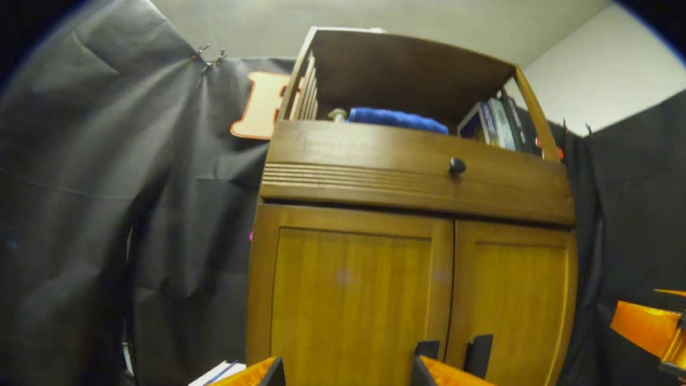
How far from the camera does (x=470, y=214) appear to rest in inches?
13.88

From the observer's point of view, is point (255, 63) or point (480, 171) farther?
point (255, 63)

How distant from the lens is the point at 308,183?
354 millimetres

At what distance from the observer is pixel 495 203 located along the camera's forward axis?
352mm

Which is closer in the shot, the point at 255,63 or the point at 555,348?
the point at 555,348

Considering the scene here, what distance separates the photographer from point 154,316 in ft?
1.583

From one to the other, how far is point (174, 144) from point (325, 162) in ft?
1.809

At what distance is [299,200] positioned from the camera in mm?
350

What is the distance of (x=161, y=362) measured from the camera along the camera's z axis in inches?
17.51

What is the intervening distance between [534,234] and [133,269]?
856 millimetres

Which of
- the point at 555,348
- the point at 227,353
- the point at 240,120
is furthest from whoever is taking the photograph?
the point at 240,120

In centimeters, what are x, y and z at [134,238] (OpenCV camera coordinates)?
(-51.6, 9.6, 49.7)

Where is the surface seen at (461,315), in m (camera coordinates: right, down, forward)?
(0.162, 0.182, 0.296)

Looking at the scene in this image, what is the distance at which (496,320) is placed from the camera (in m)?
0.291

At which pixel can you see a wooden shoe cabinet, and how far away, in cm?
[401, 185], 35.7 cm

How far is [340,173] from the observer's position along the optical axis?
36.1 centimetres

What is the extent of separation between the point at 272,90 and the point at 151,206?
1.882ft

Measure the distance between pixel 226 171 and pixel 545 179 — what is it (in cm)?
79.2
